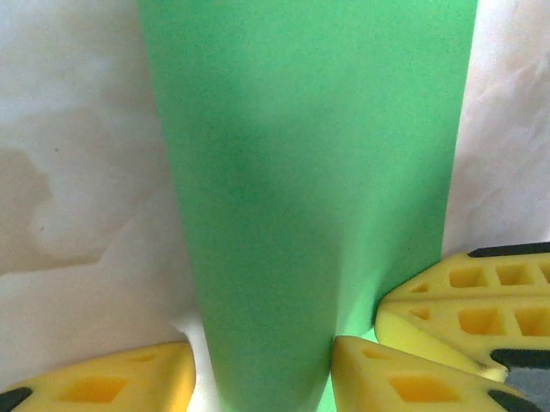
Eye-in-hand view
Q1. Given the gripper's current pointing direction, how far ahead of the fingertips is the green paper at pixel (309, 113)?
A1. Around 0.012 m

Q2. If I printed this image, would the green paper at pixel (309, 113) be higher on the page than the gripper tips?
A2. Yes

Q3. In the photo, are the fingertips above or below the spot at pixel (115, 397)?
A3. Above

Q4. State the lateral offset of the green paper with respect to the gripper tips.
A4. Right: 0.011 m

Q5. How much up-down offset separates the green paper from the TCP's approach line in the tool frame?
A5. Up: 0.059 m

